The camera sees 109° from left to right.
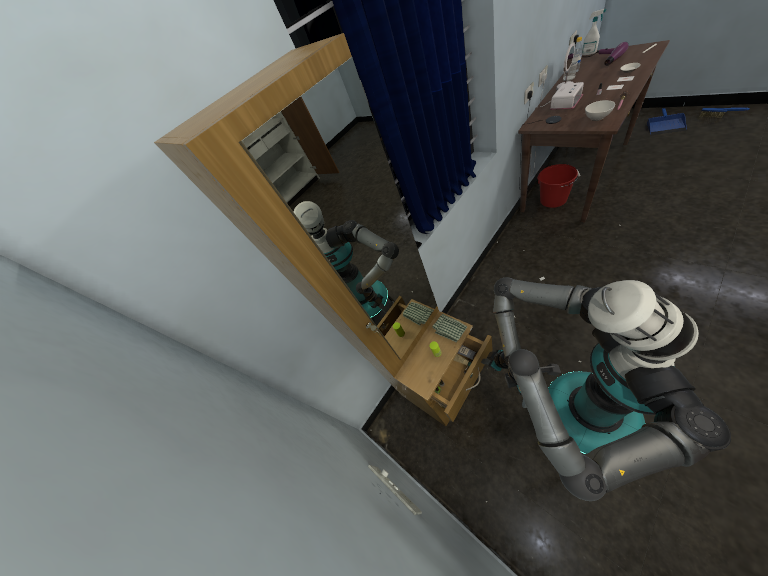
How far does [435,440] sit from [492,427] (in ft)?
1.141

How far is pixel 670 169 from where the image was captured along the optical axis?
7.397 ft

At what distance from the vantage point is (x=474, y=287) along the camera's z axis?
2.214 metres

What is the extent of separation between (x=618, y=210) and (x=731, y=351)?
1.208 meters

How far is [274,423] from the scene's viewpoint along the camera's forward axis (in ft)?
2.467

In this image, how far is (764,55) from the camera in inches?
85.19

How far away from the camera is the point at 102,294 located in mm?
634

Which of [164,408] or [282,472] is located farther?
[282,472]

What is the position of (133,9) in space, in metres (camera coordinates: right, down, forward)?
(-0.483, -0.537, 0.527)

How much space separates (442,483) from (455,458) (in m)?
0.148

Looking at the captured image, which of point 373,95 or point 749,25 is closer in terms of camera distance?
point 373,95

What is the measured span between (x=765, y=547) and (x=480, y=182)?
2080 millimetres

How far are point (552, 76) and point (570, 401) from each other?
7.843 feet

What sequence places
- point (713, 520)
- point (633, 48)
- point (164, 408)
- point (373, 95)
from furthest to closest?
point (633, 48) → point (713, 520) → point (373, 95) → point (164, 408)

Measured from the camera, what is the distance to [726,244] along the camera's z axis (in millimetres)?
1775

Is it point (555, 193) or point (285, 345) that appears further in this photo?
point (555, 193)

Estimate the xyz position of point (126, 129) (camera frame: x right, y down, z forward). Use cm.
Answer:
(-54.0, -33.2, 57.3)

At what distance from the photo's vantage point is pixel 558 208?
2.402 metres

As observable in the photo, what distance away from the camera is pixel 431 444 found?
1.665 metres

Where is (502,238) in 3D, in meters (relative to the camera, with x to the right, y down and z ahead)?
(1.046, -0.437, 2.413)

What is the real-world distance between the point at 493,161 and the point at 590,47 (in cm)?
147.9

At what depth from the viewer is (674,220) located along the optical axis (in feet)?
6.518

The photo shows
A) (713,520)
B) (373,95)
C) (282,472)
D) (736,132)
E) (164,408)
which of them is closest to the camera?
(164,408)
